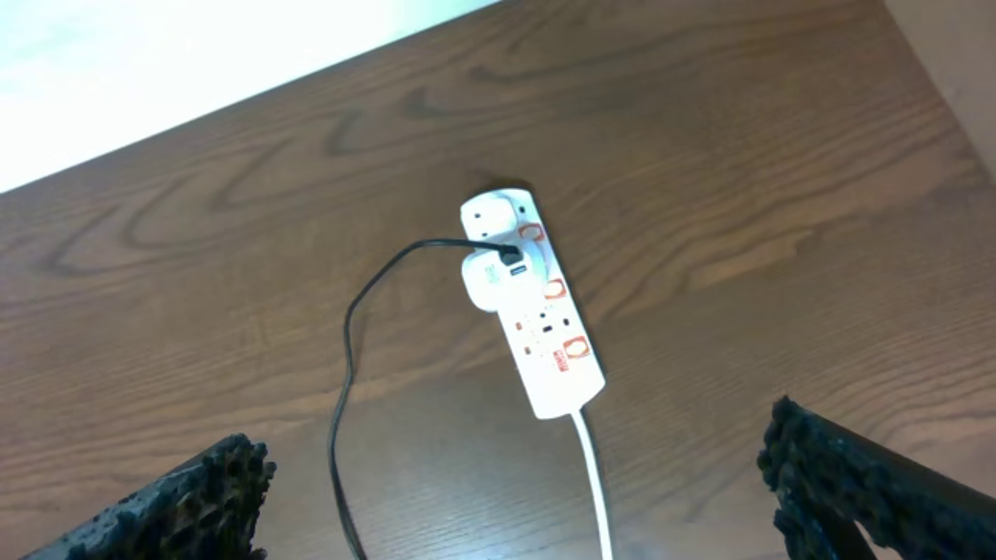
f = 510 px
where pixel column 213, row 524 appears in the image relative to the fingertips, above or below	below
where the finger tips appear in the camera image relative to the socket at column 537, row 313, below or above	below
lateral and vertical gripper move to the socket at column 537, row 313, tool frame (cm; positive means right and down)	(4, 14)
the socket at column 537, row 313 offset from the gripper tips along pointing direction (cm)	31
